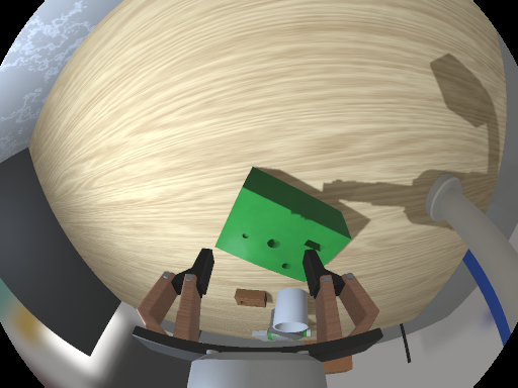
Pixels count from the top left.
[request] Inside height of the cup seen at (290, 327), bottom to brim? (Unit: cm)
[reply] about 8.1 centimetres
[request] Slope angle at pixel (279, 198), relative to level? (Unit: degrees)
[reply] about 89°
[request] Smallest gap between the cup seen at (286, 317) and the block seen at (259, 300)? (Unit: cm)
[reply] about 2.5 centimetres
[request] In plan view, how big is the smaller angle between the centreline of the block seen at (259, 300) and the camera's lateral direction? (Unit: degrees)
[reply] about 7°
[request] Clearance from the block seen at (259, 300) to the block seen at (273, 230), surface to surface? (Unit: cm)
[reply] about 15.7 centimetres
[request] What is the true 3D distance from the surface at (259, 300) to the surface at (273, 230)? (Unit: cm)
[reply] about 25.4 centimetres
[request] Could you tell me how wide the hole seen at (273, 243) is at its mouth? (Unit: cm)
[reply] about 1.6 centimetres
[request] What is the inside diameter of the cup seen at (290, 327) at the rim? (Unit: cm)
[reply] about 6.7 centimetres
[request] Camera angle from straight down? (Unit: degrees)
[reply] about 30°
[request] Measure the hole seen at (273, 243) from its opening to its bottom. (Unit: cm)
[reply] about 1.1 centimetres
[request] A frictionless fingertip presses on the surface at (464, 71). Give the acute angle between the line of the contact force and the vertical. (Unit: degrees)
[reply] about 0°
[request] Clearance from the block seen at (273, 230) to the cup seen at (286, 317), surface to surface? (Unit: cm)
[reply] about 11.7 centimetres
